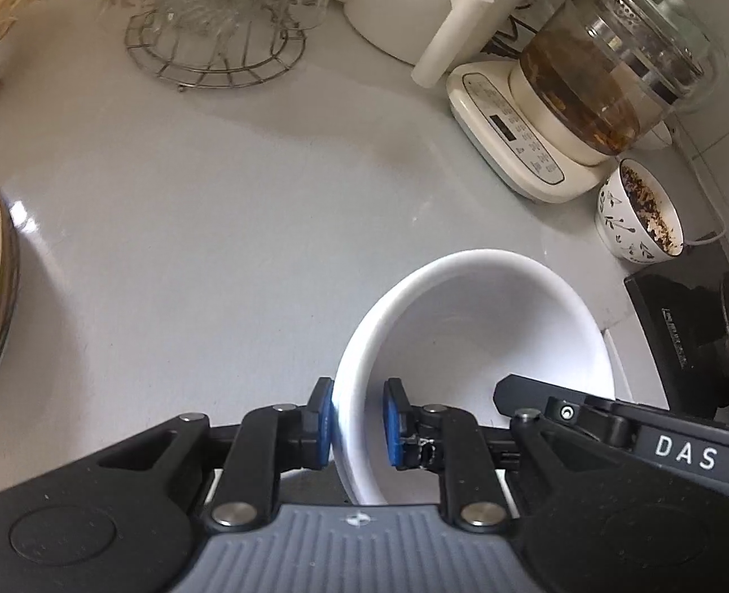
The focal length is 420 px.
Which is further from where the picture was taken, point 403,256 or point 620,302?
point 620,302

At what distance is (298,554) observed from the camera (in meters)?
0.051

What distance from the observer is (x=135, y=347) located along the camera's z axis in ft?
0.698

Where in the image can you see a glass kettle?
[610, 77]

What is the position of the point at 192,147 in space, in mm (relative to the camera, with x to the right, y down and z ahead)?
(-122, -106, 270)

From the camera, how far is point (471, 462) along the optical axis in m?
0.078

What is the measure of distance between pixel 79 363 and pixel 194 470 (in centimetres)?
17.0

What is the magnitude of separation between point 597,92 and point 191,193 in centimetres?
36.0

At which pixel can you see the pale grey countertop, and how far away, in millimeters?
[226, 206], 265 millimeters

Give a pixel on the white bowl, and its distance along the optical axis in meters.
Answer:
(474, 331), 0.182 meters

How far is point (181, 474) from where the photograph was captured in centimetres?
7.2

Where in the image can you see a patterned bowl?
[637,213]

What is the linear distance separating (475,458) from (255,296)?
19.6cm

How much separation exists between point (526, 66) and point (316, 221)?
0.278 m

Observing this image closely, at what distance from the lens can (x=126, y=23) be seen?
0.288 metres

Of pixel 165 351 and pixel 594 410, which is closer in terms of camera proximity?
pixel 594 410

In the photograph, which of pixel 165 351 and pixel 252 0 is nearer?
pixel 165 351

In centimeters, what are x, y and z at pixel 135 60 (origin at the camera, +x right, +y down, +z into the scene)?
(-19.2, -19.7, 27.6)

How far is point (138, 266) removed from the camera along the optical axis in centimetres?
22.8

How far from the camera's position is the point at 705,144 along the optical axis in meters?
0.625

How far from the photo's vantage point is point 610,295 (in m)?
0.386
